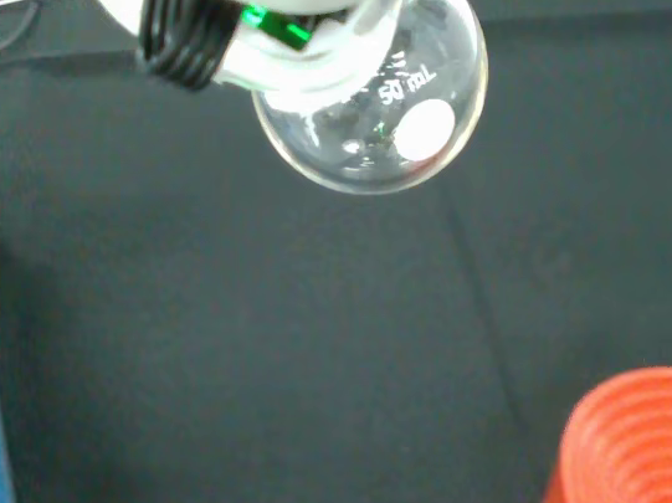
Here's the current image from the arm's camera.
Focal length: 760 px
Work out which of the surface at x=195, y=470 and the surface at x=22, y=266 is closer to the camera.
Going with the surface at x=195, y=470.
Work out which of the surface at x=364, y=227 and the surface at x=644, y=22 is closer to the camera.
Going with the surface at x=364, y=227.
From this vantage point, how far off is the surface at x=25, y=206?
Roughly 40.1 centimeters.
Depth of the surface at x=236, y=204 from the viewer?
The camera is 40.3 centimeters from the surface at x=236, y=204.
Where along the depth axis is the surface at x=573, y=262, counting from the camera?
Maybe 37.6 centimeters.
